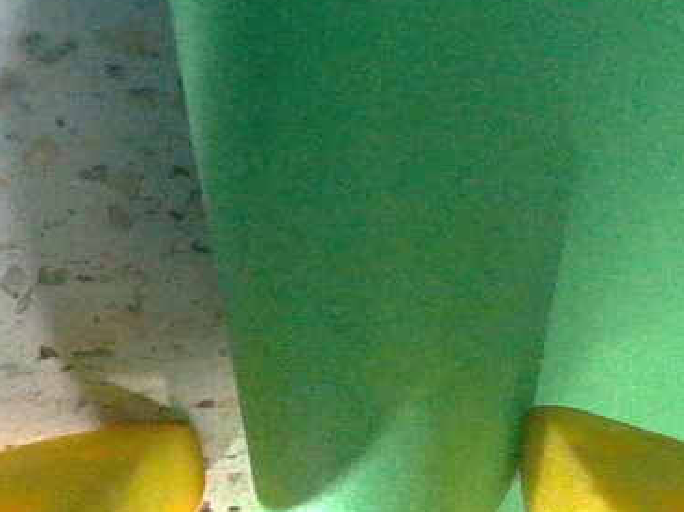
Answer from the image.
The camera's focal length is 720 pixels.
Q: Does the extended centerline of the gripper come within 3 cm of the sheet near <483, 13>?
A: No
